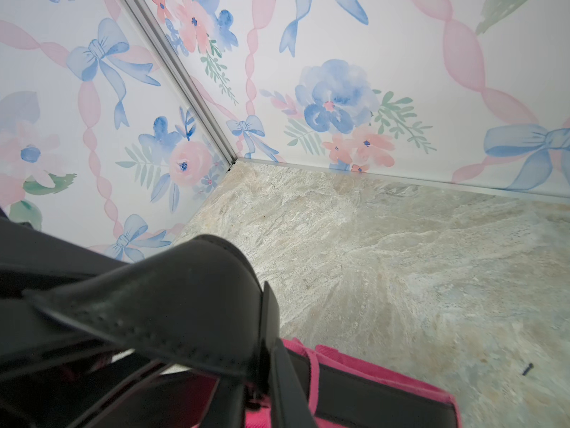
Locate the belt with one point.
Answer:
[175, 295]

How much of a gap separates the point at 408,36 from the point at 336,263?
31.9 cm

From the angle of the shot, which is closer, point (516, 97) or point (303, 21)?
point (516, 97)

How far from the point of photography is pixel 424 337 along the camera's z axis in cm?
32.3

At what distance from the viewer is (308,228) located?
0.488 metres

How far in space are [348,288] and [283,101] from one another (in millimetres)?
374

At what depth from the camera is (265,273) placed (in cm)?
46.1

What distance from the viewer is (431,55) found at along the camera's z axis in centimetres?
33.6

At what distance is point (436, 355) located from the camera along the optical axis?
309mm

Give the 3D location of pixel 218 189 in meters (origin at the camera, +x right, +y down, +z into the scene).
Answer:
(-0.197, -0.066, 0.686)

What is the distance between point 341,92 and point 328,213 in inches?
8.18

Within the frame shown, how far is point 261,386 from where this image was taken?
69mm

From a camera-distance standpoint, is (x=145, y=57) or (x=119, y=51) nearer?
(x=119, y=51)

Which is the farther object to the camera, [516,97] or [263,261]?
[263,261]

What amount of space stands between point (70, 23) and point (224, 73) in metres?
0.314

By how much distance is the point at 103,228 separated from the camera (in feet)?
1.792

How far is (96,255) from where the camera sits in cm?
7.4

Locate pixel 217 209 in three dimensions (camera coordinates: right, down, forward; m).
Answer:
(-0.184, -0.010, 0.630)
